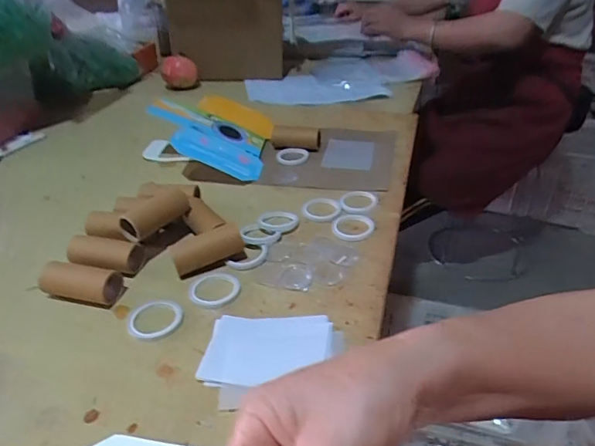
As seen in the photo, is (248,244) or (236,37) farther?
(236,37)

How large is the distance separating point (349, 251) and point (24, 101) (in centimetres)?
63.9

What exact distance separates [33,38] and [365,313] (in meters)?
0.690

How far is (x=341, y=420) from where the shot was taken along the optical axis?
0.206 m

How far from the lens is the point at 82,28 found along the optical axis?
1297 millimetres

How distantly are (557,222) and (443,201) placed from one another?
72.3cm

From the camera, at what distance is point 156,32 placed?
115.1cm

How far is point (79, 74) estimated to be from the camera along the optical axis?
87.8 centimetres

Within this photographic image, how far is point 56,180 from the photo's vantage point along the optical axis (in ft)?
2.156

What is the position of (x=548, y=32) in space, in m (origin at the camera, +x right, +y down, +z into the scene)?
(0.639, -0.488, 1.182)

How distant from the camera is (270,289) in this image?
0.450 meters

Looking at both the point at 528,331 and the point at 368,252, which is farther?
the point at 368,252

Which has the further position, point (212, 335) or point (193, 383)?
point (212, 335)

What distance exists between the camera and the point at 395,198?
58.5cm

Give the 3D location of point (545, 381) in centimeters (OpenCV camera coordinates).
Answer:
(14.7, 9.4, 27.6)

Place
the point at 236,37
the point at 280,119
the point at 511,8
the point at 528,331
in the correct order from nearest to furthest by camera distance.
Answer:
the point at 528,331 < the point at 280,119 < the point at 236,37 < the point at 511,8

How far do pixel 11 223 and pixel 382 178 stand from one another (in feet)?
1.557

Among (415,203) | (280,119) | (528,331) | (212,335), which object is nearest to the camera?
(528,331)

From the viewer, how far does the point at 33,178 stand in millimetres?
673

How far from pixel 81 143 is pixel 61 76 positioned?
0.177 meters

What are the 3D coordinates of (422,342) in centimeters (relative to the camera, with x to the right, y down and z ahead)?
(6.6, 6.3, 24.5)

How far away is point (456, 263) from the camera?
1685 mm

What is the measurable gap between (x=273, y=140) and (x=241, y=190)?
0.153 metres
